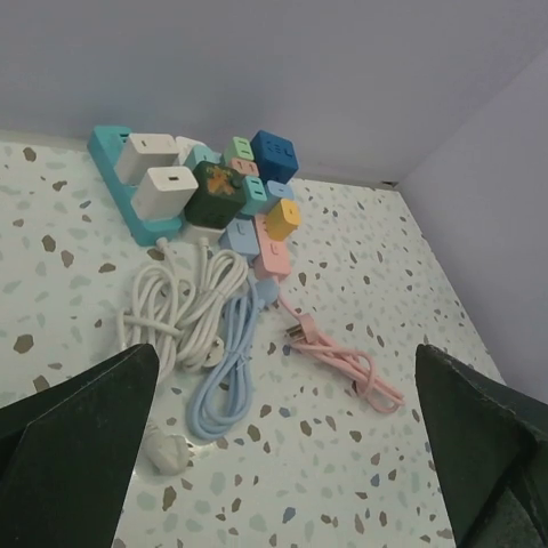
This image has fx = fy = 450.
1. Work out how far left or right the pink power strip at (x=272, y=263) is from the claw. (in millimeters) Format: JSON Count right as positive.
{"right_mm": -38}
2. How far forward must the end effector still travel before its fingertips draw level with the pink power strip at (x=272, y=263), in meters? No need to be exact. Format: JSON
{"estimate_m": 0.33}
